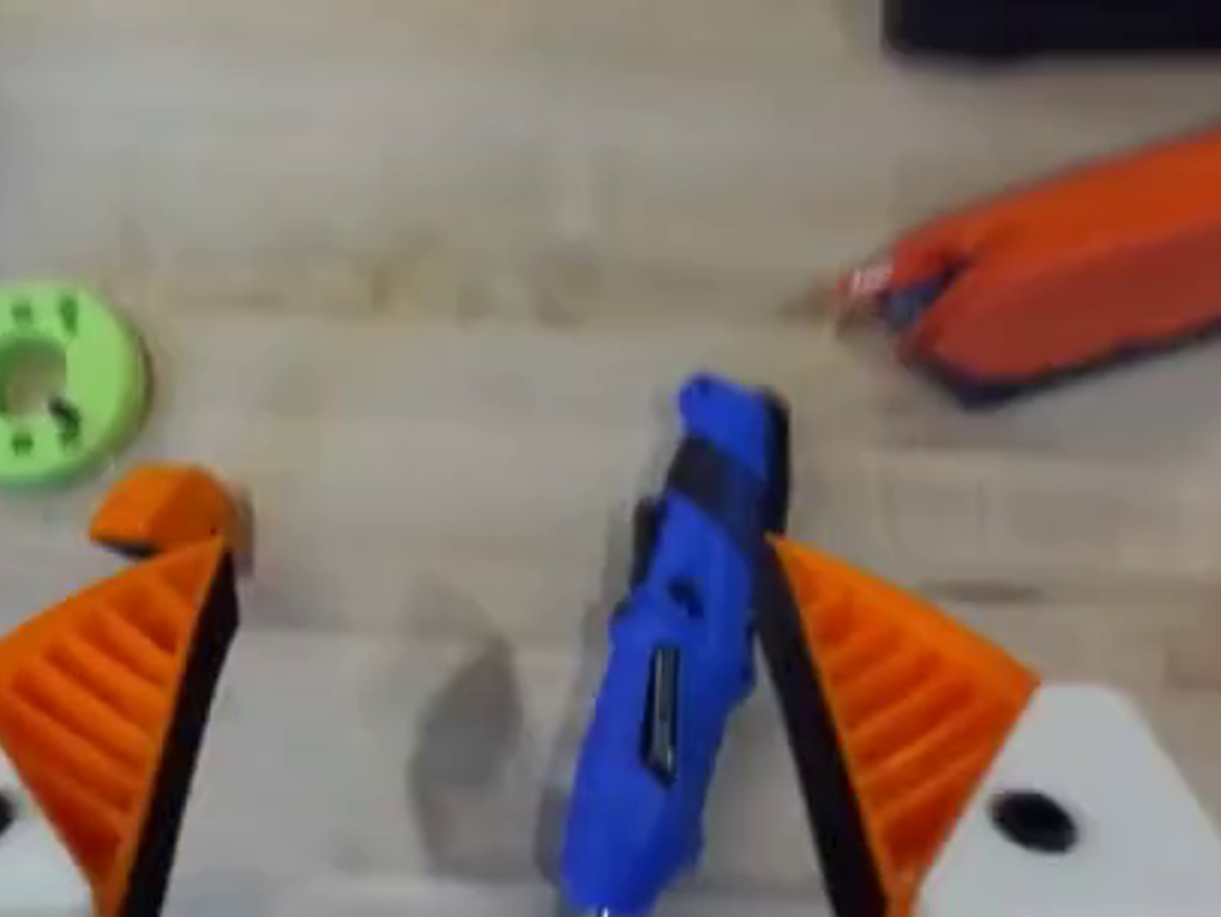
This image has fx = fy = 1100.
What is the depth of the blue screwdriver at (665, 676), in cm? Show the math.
True size ~ 4.9 cm
Endpoints: (610, 664), (744, 695)
Apparent size = sqrt((744 - 610)**2 + (695 - 664)**2) = 138 px
Distance = focal length * true size / apparent size = 1100 * 4.9 / 138 = 39.1 cm
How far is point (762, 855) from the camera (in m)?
0.407
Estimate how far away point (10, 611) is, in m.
0.441
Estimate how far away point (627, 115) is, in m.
0.482
